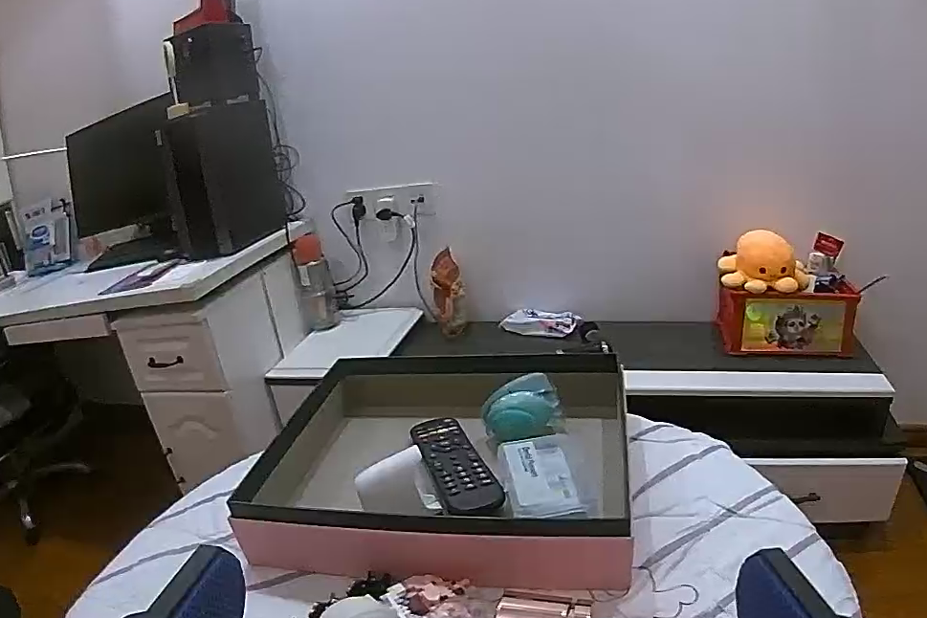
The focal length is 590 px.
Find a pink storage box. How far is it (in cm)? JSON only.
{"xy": [297, 515], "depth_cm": 38.1}
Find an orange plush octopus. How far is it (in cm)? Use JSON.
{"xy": [765, 259], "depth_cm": 117.8}
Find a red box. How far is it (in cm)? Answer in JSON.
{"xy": [786, 324], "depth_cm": 122.2}
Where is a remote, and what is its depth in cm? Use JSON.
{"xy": [468, 489], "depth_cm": 43.7}
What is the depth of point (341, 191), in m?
1.53
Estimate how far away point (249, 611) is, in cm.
36.8
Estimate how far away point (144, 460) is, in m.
1.87
